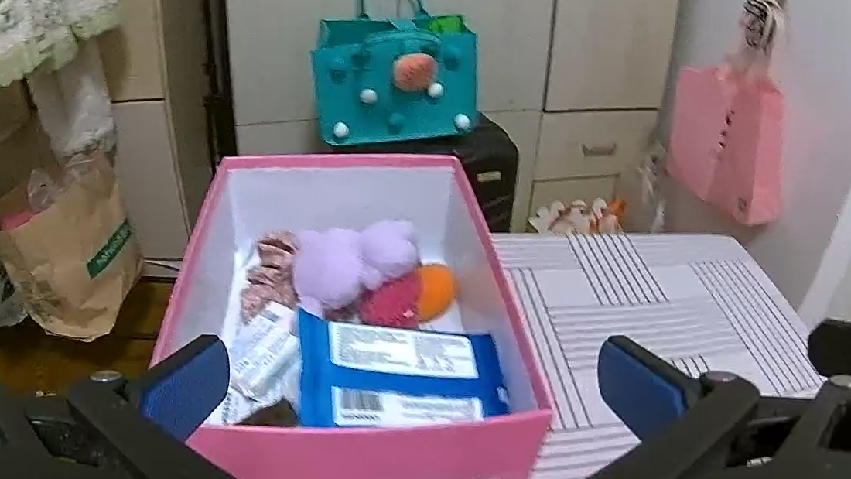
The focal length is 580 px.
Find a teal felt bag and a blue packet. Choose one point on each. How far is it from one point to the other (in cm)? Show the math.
Teal felt bag: pixel (360, 104), depth ≈ 102.4 cm
Blue packet: pixel (363, 376), depth ≈ 31.2 cm
Difference in the image plane ≈ 28.4 cm
Depth difference = 102.4 − 31.2 = 71.2 cm
Straight-line distance = √(difference in the image plane² + depth difference²) = √(28.4² + 71.2²) = 76.7 cm
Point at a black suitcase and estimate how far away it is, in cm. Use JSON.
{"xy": [488, 152], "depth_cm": 109.9}
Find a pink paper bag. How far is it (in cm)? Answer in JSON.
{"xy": [725, 152], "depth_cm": 103.9}
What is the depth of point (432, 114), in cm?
106.3
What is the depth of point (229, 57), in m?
1.118
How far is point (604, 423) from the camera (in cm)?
38.3
